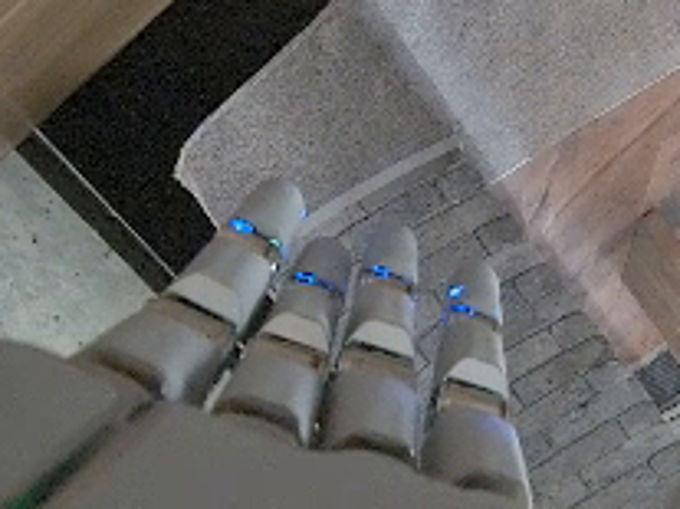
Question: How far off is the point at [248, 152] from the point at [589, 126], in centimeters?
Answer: 23.5cm.

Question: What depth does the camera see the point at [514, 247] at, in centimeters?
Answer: 52.0cm.

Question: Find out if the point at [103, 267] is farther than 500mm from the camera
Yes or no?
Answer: Yes.

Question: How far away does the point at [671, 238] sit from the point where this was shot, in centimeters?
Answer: 49.6cm.

